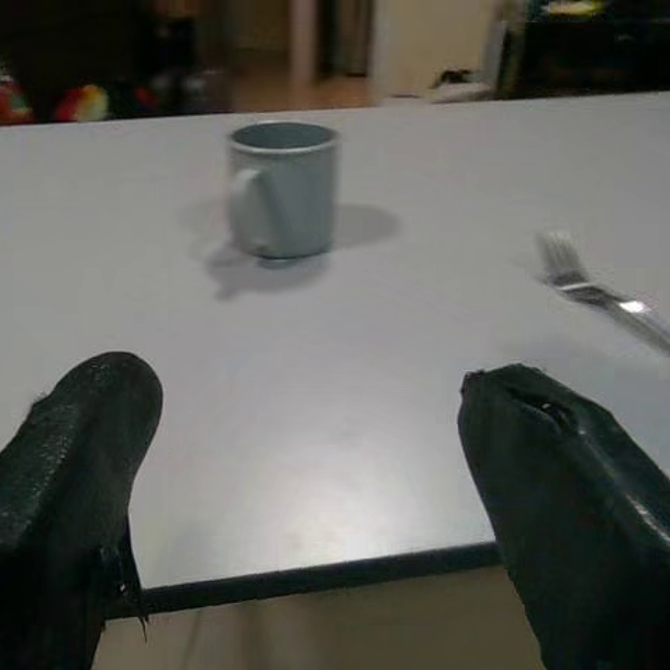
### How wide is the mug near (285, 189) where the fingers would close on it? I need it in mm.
I'd say 75mm.

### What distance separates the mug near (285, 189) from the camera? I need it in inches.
Looks like 14.6in.

